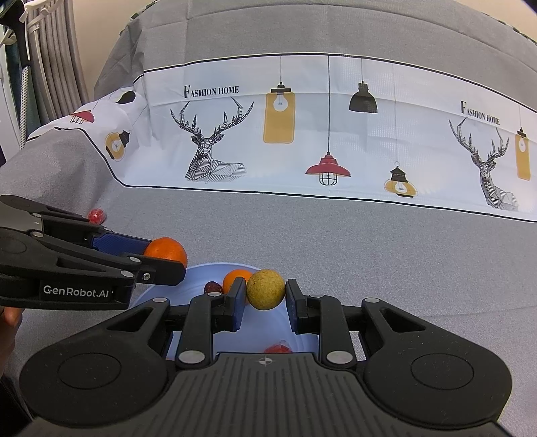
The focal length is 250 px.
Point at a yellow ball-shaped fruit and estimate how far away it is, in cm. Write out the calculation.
Location: (265, 287)
Endpoints: (265, 269), (265, 310)
Apparent span = 310 − 269 = 41 px
True span ≈ 2.4 cm
Distance = focal length × true span / apparent span = 250 × 2.4 / 41 = 14.6 cm
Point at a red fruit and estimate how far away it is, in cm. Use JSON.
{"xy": [97, 216], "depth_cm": 37.6}
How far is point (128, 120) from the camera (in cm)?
47.9
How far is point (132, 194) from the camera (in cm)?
45.3
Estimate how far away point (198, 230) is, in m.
0.36
